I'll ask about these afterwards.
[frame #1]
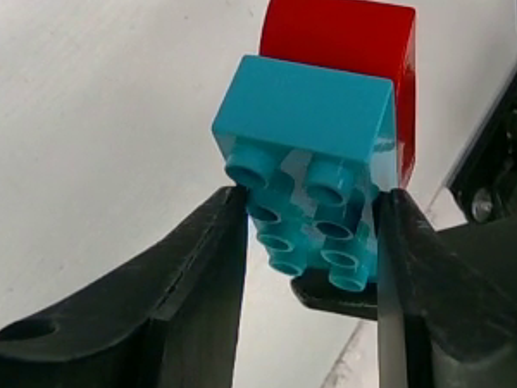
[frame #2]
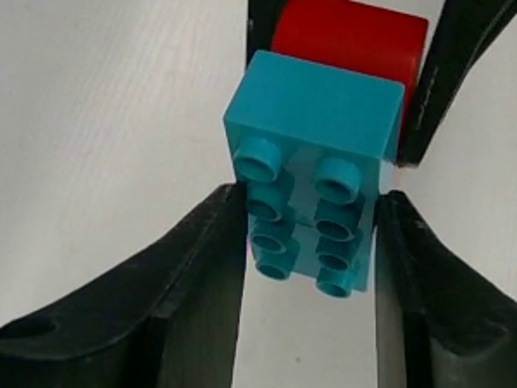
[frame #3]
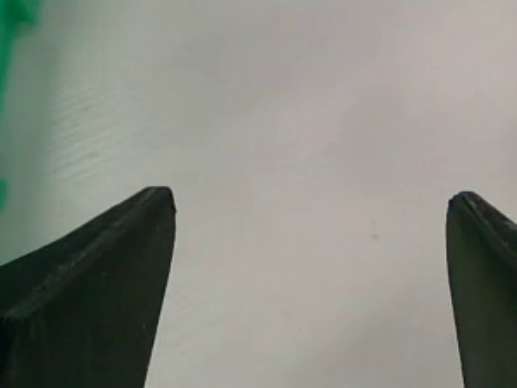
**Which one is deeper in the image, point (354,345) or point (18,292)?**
Point (354,345).

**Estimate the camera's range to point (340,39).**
354 millimetres.

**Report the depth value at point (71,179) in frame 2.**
339 millimetres.

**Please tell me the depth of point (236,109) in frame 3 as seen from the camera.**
344 millimetres.

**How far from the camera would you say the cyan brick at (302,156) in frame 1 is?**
125 millimetres.

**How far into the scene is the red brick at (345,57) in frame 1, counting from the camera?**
137 millimetres.

